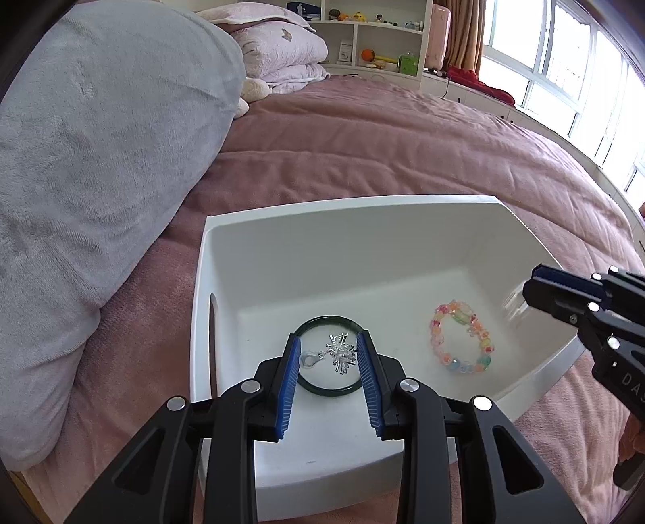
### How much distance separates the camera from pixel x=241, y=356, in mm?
199 mm, roughly.

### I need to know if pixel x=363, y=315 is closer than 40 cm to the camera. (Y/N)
Y

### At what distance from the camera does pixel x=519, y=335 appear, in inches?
About 8.0 in from the camera.

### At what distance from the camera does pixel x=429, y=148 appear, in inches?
It's 15.9 in away.

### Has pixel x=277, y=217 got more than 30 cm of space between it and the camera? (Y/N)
N

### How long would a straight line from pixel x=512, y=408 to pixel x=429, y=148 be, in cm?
approx 46.0 cm

